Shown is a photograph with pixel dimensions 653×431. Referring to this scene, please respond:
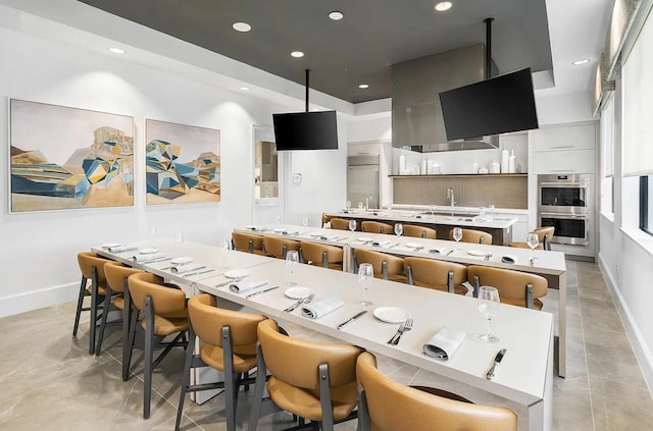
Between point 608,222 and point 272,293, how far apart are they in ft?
16.6

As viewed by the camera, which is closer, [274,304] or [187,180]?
[274,304]

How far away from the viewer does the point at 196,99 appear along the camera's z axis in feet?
17.5

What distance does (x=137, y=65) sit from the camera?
462cm

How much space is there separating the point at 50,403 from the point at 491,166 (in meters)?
6.97

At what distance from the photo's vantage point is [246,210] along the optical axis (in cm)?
616

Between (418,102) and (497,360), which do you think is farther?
(418,102)

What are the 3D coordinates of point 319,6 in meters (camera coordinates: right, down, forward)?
(-0.07, -2.06, 3.55)

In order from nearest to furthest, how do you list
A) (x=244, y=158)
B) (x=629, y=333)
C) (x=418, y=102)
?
(x=629, y=333), (x=418, y=102), (x=244, y=158)

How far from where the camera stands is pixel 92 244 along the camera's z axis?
433cm

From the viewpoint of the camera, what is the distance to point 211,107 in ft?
18.3

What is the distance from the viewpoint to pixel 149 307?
2084 millimetres

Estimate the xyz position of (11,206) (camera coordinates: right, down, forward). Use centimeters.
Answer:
(-320, -9, 366)

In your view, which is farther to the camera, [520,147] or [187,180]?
[520,147]

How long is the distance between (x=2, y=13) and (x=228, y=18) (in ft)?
6.55

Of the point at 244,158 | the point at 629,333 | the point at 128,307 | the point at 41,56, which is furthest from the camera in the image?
the point at 244,158

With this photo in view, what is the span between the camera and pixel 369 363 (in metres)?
1.25

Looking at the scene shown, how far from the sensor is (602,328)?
3.35m

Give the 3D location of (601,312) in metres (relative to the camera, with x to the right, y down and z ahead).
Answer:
(2.87, 1.01, 3.76)

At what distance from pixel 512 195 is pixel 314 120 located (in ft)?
13.6

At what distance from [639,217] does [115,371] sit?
508 cm

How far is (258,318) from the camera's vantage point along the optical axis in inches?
65.2

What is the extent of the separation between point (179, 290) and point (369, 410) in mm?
1381
